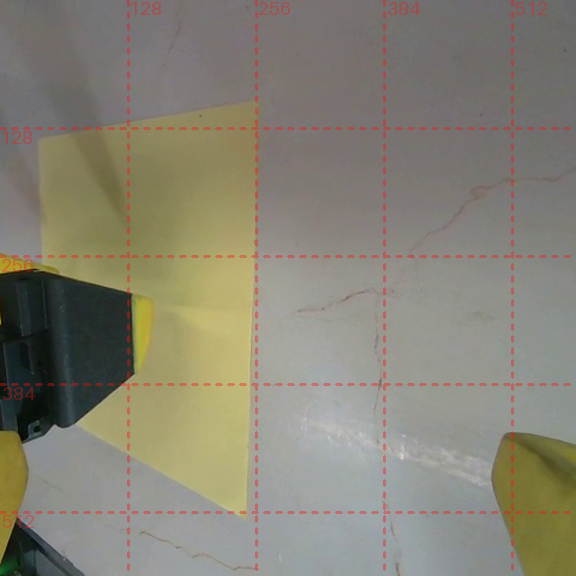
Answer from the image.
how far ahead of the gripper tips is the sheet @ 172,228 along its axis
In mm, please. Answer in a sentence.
To be level with the sheet @ 172,228, the gripper must still advance 163 millimeters.
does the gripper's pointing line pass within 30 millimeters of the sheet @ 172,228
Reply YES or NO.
NO
